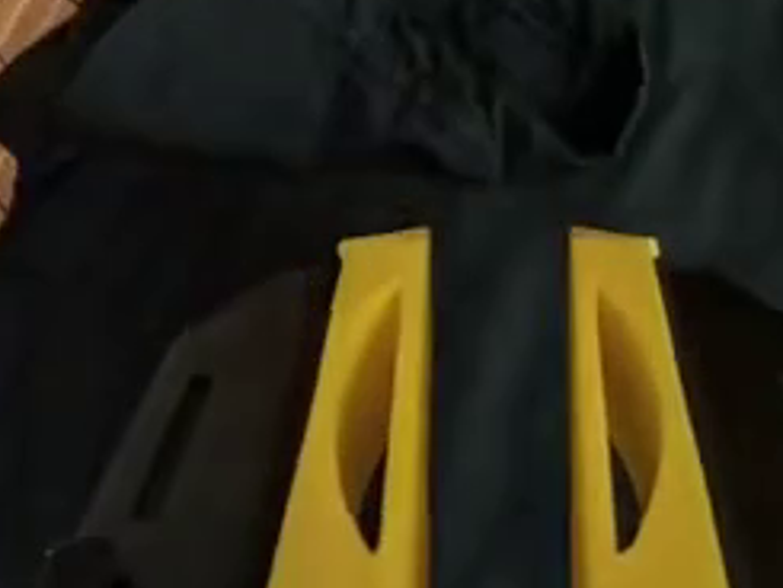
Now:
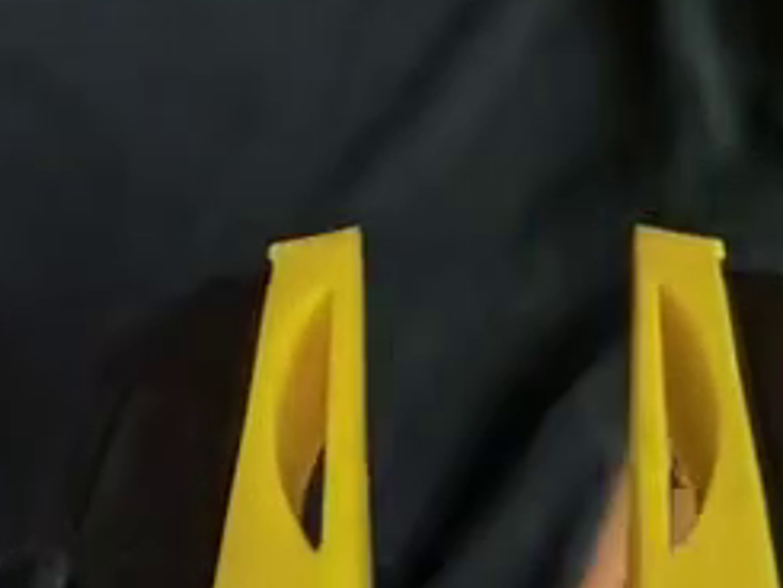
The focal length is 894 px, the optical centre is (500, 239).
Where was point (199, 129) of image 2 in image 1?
out of view
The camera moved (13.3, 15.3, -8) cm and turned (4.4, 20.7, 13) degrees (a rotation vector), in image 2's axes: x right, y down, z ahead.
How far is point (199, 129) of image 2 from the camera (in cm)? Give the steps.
In image 1: out of view, so can't triangulate
Estimated depth ≈ 27.8 cm
